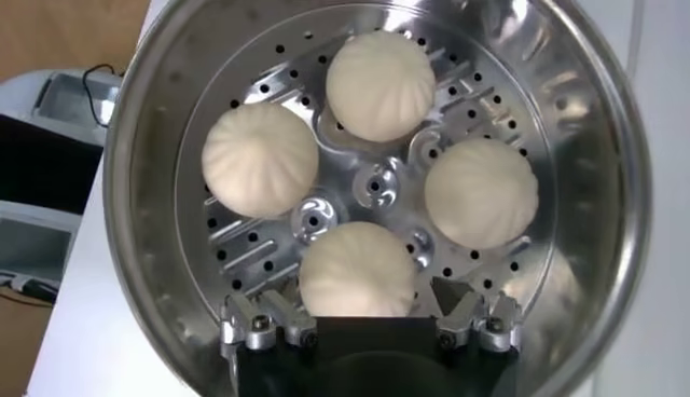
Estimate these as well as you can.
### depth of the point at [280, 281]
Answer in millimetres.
Approximately 248mm.

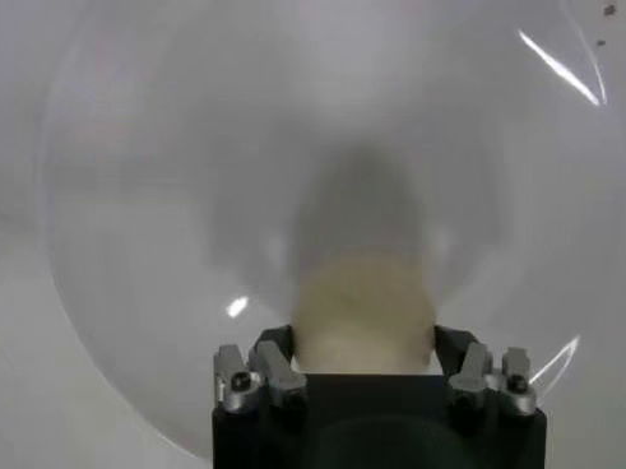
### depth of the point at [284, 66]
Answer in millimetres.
Approximately 240mm.

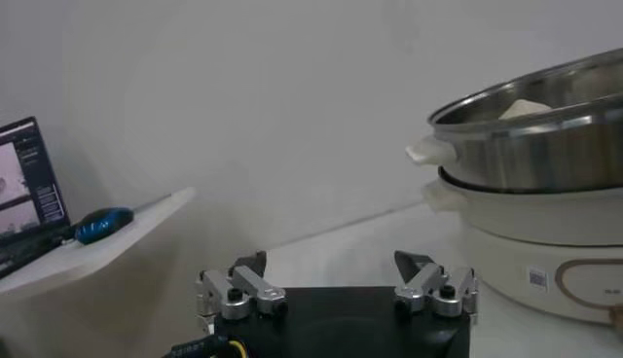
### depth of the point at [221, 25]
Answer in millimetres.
Approximately 651mm.

